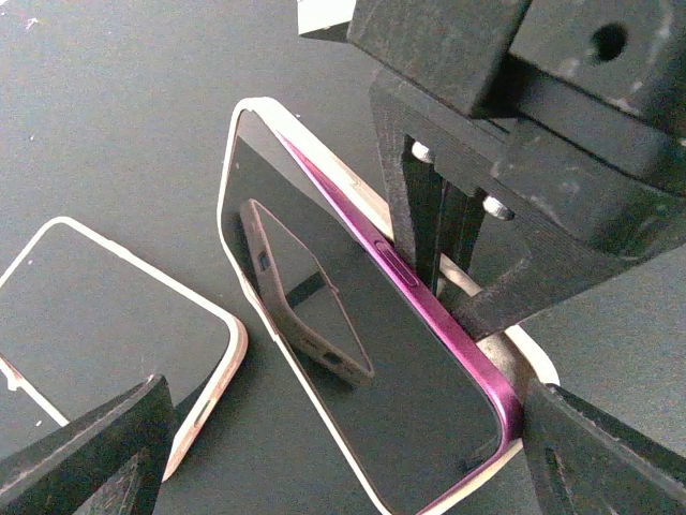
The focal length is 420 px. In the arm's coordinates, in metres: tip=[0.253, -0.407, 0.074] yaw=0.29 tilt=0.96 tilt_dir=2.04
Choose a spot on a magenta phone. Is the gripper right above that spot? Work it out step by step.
Magenta phone: pixel (422, 431)
Where the gripper would land: (379, 427)
Gap right in the image ≈ 0.014 m
Gap up in the image ≈ -0.002 m
Image right, in the arm's axes = (cos(yaw), sin(yaw)) = (cos(0.29), sin(0.29)) = (0.958, 0.286)
Image up, in the arm's axes = (-sin(yaw), cos(yaw)) = (-0.286, 0.958)
Move = gap right × image right + gap up × image up = 0.014 × (0.958, 0.286) + (-0.002) × (-0.286, 0.958) = (0.014, 0.002) m
New position = tip + move = (0.253, -0.407) + (0.014, 0.002) = (0.267, -0.405) m
Distance to move = √(0.014² + 0.002²) = 0.014 m
Lined up (within 0.02 m)? 0.014 < 0.02, so yes
